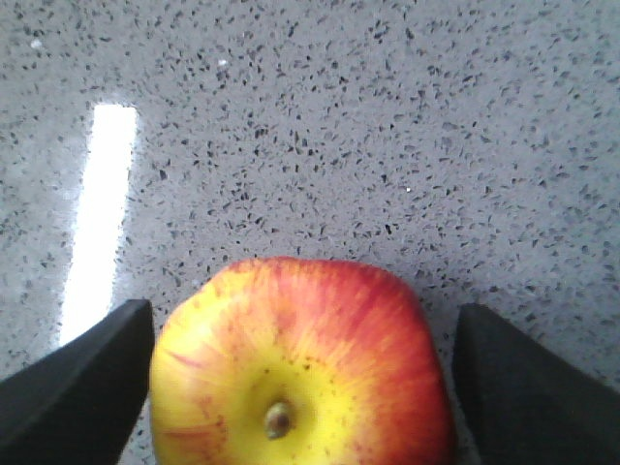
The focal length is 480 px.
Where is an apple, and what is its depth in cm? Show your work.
Pixel: (295, 362)
Edge pixels: (152, 360), (437, 360)
Apparent size = 437 - 152 = 285 px
Actual size ~ 5.7 cm
Distance = focal length * actual size / apparent size = 480 * 5.7 / 285 = 9.6 cm
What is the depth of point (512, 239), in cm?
14.7
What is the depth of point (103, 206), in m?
0.161
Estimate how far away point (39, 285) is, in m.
0.159
